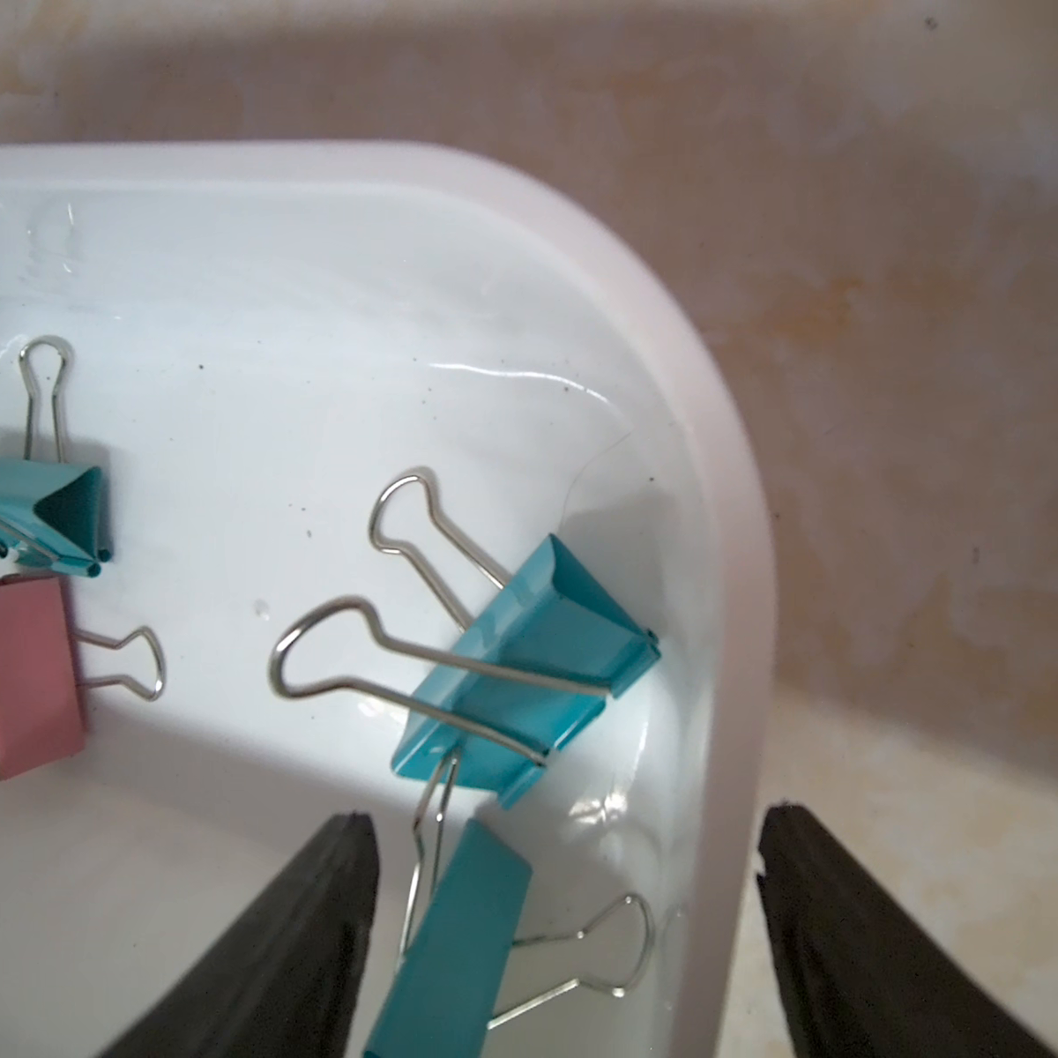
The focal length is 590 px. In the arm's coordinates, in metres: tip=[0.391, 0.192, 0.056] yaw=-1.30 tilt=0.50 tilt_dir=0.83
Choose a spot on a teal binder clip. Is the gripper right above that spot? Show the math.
Teal binder clip: pixel (551, 648)
Spot straight below the gripper: (612, 743)
Error right in the image: about -0.012 m
Error up in the image: about 0.023 m
Image right, in the arm's axes = (cos(yaw), sin(yaw)) = (cos(-1.30), sin(-1.30)) = (0.267, -0.964)
Image up, in the arm's axes = (-sin(yaw), cos(yaw)) = (0.964, 0.267)
Move = error right * image right + error up * image up = -0.012 * (0.267, -0.964) + 0.023 * (0.964, 0.267) = (0.019, 0.018) m
New position = tip + move = (0.391, 0.192) + (0.019, 0.018) = (0.410, 0.210) m
Length of the move = sqrt(0.019^2 + 0.018^2) = 0.026 m
Lined up (within 0.02 m)? 0.026 >= 0.02, so no
